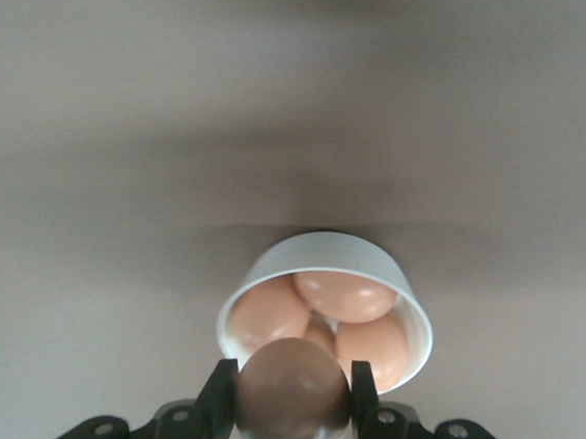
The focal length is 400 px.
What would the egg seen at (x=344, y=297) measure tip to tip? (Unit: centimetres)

I'd put the egg seen at (x=344, y=297) at 5.2 cm.

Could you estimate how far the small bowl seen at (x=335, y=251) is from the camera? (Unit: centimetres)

Maybe 20.5 cm.

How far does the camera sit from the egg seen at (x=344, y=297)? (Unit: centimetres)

I'd say 20.1 cm.

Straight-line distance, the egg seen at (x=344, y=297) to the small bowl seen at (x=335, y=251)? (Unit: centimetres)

I get 2.3 cm.

